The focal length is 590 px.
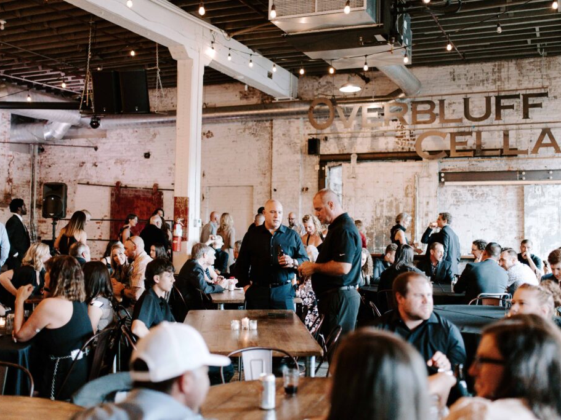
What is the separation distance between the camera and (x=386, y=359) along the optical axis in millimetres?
1339

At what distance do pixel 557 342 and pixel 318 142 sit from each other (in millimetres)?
10599

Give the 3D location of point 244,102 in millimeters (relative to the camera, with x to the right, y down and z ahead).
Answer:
(-775, -2340, 12877)

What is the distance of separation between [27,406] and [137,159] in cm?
1170

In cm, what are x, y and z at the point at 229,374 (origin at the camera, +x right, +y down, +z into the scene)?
(-46, 147, 532)

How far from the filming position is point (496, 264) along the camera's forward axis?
637cm

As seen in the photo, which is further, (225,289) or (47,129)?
(47,129)

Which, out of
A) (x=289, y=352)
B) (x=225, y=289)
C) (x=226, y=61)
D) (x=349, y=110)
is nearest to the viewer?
(x=289, y=352)

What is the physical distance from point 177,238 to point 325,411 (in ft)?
21.7

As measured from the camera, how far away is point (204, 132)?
13.3 metres

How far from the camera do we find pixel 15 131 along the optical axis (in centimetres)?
1435

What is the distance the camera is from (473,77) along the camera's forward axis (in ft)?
37.1

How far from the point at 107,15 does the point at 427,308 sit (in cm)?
632

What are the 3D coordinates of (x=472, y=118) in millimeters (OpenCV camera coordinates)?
(3472, -1652, 10701)

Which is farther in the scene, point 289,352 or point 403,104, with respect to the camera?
point 403,104

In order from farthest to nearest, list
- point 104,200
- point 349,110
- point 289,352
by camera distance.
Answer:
point 104,200, point 349,110, point 289,352

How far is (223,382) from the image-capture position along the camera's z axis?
312cm

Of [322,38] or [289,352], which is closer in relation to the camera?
[289,352]

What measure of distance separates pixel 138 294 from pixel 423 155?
21.7 ft

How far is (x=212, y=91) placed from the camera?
1321 centimetres

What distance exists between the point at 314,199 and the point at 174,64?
7871mm

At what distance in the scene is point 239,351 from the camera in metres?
3.31

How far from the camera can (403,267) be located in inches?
259
